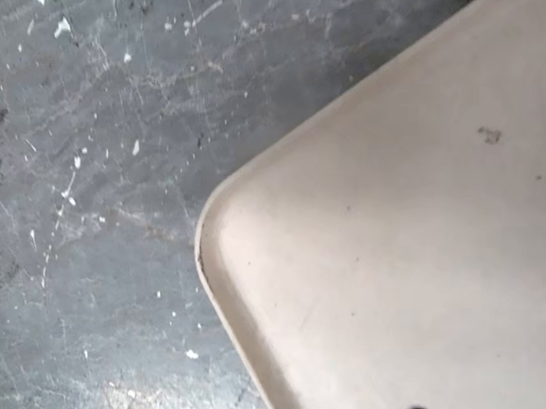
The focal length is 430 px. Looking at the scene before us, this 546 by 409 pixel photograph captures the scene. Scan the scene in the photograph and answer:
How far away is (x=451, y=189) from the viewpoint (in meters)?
0.188

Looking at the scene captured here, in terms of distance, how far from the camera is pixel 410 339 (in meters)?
0.191

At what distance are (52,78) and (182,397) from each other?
17.4 centimetres

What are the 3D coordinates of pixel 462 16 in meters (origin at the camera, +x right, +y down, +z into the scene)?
(0.072, -0.071, 0.185)

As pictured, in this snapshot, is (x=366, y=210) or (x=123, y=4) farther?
(x=123, y=4)

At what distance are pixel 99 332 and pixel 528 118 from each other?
21.1 centimetres

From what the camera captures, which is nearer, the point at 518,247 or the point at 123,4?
the point at 518,247

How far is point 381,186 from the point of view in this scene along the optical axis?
19.0 cm

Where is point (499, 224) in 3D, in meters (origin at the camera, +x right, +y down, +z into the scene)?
(0.085, 0.007, 0.188)

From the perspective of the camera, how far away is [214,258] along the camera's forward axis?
0.203 m

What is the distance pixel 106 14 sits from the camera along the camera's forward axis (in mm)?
214

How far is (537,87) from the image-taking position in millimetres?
186

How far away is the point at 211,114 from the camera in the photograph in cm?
20.4

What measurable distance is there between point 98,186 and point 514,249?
0.608 ft

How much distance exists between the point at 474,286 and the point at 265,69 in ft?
0.396

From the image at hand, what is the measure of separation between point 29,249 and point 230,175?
4.89 inches

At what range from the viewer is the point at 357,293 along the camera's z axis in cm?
19.3

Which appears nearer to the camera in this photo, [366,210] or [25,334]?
[366,210]

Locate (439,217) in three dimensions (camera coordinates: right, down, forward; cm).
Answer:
(6.3, 0.5, 18.9)

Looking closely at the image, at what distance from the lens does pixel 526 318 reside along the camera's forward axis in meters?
0.188

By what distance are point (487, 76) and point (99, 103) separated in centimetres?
17.7
